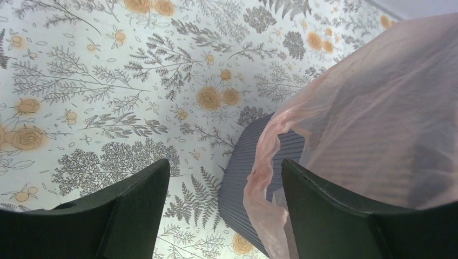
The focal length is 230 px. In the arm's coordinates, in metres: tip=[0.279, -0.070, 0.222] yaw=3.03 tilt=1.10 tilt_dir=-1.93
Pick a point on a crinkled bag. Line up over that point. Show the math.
Crinkled bag: pixel (372, 113)
Going straight down, the gripper lands at: (166, 166)
Offset right in the picture: about 0.071 m
Offset up in the picture: about 0.028 m
Picture right, in the arm's axes = (cos(yaw), sin(yaw)) = (cos(3.03), sin(3.03)) = (-0.994, 0.111)
Picture up, in the arm's axes = (-sin(yaw), cos(yaw)) = (-0.111, -0.994)
Move = offset right * picture right + offset up * picture up = 0.071 * (-0.994, 0.111) + 0.028 * (-0.111, -0.994) = (-0.074, -0.020) m
Goal = tip + move = (0.279, -0.070) + (-0.074, -0.020) = (0.205, -0.090) m
Length of the move = sqrt((-0.074)^2 + (-0.020)^2) = 0.077 m
Lined up to begin with (within 0.02 m)? 0.077 >= 0.02, so no
